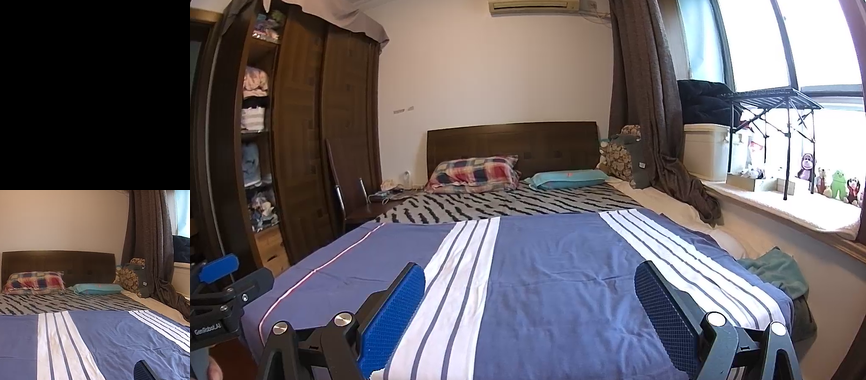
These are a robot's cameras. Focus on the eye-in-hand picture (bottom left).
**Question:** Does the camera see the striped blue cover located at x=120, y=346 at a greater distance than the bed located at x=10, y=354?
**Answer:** yep

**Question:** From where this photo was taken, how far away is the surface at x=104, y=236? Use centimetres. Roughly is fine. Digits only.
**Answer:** 232

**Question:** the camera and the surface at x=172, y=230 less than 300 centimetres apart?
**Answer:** yep

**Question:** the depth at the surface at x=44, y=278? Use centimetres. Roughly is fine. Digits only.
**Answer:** 176

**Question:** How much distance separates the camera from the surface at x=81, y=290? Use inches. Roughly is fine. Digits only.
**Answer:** 72

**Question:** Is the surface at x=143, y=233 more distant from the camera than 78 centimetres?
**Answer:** yep

